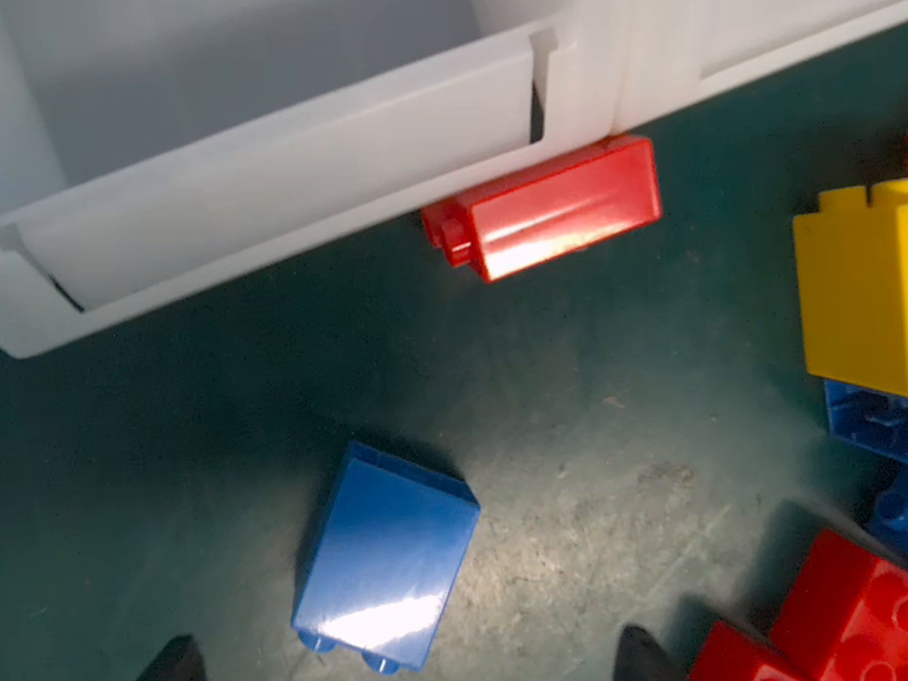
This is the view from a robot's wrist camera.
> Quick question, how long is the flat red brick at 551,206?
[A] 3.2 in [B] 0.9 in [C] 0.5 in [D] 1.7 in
D
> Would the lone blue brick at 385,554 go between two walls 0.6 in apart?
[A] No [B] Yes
A
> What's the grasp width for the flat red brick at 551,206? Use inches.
0.7 in
